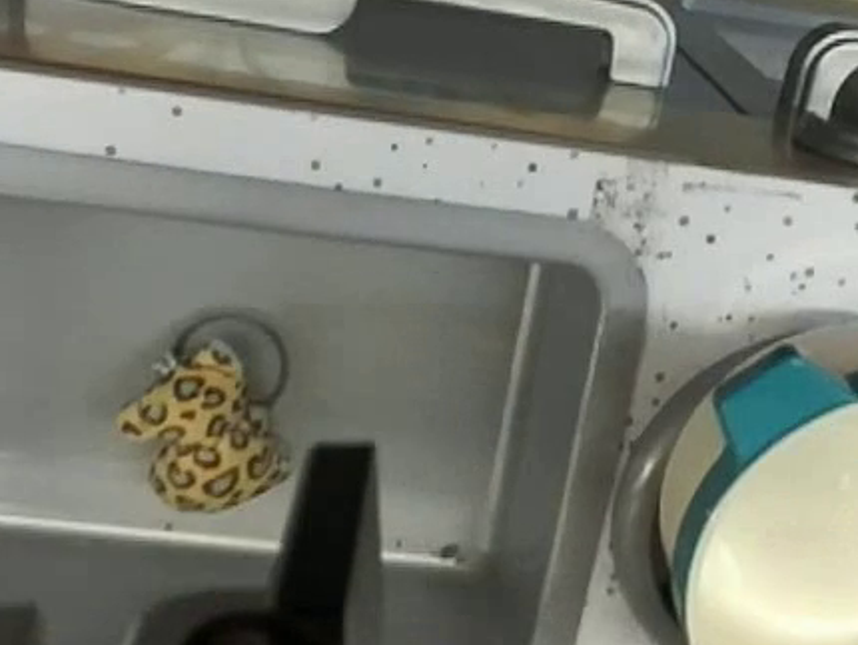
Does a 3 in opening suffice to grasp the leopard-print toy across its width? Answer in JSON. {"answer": true}
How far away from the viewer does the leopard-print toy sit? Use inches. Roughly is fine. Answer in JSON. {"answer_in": 20}
